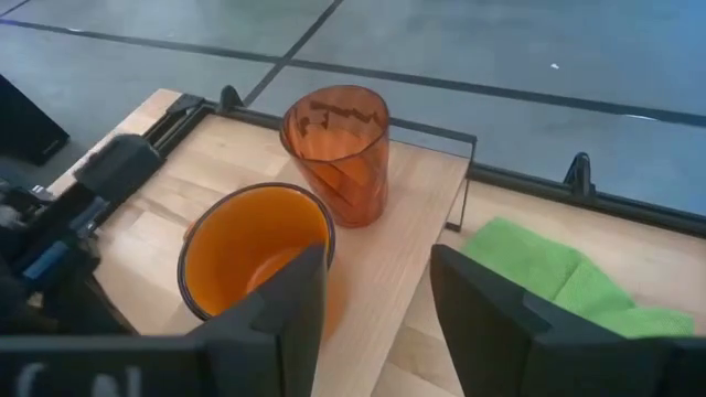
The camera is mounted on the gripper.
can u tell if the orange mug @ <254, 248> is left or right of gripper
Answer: left
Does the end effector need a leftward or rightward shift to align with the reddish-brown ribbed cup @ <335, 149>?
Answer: left
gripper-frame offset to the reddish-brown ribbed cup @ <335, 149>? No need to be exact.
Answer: 3 cm left, 2 cm down and 25 cm forward
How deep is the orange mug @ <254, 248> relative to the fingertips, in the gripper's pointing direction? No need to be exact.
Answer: 18 cm
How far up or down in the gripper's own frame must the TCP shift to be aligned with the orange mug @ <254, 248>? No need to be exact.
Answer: 10 cm down
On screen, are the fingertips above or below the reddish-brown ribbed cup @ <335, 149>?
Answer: below
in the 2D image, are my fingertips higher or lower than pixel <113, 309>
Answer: higher
